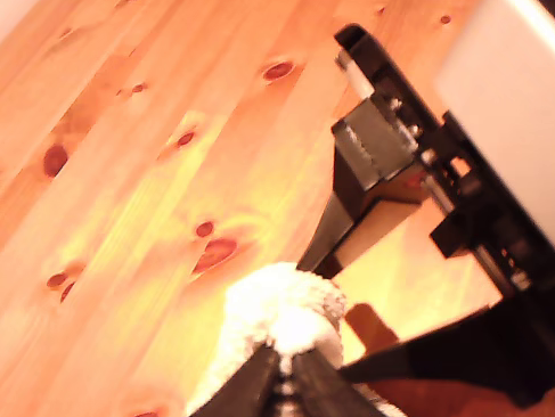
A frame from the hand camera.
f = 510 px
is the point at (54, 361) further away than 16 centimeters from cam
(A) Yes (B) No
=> A
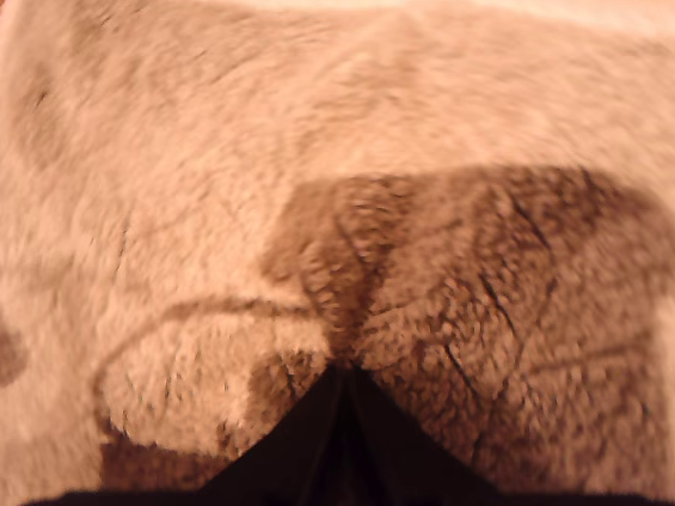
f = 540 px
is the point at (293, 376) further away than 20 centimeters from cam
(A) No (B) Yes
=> A
